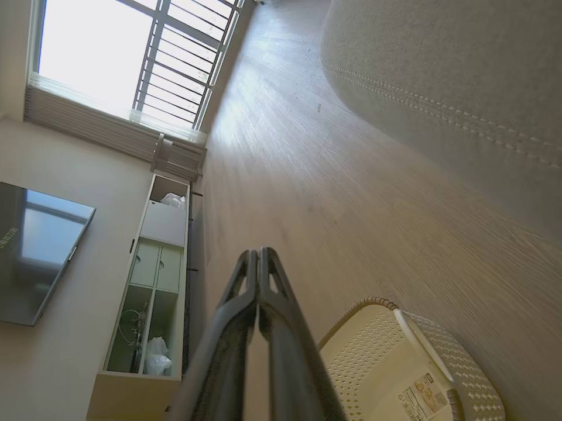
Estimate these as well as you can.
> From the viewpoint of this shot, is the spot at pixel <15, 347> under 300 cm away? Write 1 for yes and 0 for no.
1
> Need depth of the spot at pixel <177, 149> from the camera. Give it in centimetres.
It's about 307.5 cm away.
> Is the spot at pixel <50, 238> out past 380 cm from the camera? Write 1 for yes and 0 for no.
0
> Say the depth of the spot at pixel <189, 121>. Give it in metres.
3.390 m or so.
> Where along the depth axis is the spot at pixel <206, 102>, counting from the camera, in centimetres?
328.6 cm or so.
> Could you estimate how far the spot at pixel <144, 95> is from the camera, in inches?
Close to 123.2 in.
